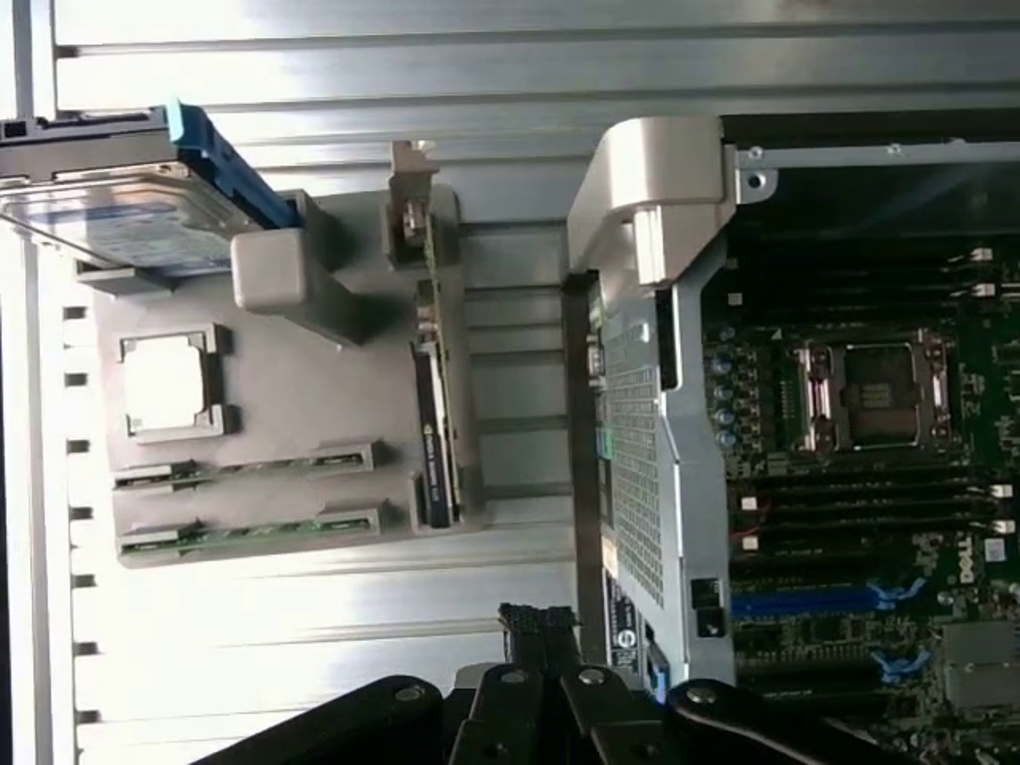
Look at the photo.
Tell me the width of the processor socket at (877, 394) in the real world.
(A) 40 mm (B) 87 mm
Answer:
(B) 87 mm
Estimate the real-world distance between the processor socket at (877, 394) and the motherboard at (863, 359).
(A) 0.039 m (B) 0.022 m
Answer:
(B) 0.022 m
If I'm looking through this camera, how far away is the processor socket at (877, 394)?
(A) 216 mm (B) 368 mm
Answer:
(B) 368 mm
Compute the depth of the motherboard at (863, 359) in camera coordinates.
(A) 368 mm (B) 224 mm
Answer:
(A) 368 mm
